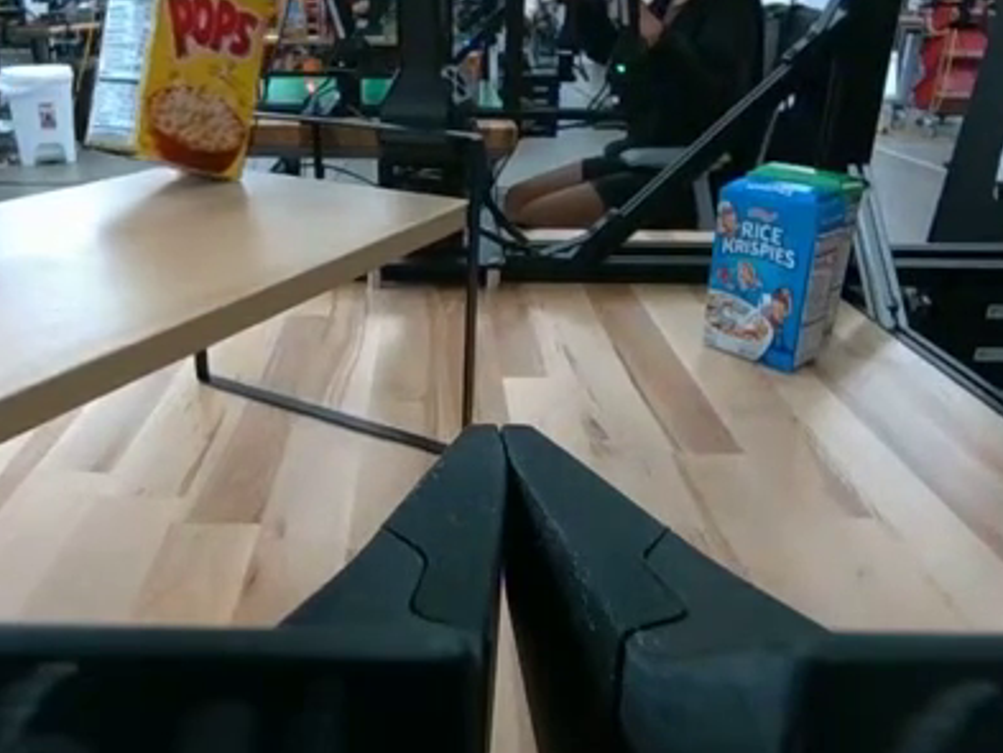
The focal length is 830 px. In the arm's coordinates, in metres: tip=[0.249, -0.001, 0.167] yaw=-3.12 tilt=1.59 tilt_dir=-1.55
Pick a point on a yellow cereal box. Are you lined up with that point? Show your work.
Yellow cereal box: at (197, 105)
Spot straight below the gripper: below the image
Error right in the image ≈ -0.130 m
Error up in the image ≈ 0.337 m
Image right, in the arm's axes = (cos(yaw), sin(yaw)) = (cos(-3.12), sin(-3.12)) = (-1.000, -0.022)
Image up, in the arm's axes = (-sin(yaw), cos(yaw)) = (0.022, -1.000)
Move = error right · image right + error up · image up = -0.130 · (-1.000, -0.022) + 0.337 · (0.022, -1.000) = (0.137, -0.334) m
New position = tip + move = (0.249, -0.001) + (0.137, -0.334) = (0.386, -0.335) m
Length of the move = √(0.137² + (-0.334)²) = 0.361 m
Lined up (within 0.02 m)? 0.361 ≥ 0.02, so no
